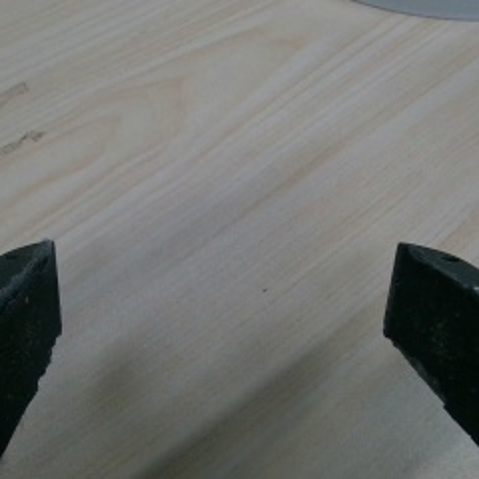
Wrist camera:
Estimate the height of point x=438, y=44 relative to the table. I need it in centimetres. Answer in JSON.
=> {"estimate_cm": 0.0}
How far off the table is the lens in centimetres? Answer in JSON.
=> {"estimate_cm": 12.4}
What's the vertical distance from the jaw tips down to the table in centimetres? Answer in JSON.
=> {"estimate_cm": 1.9}
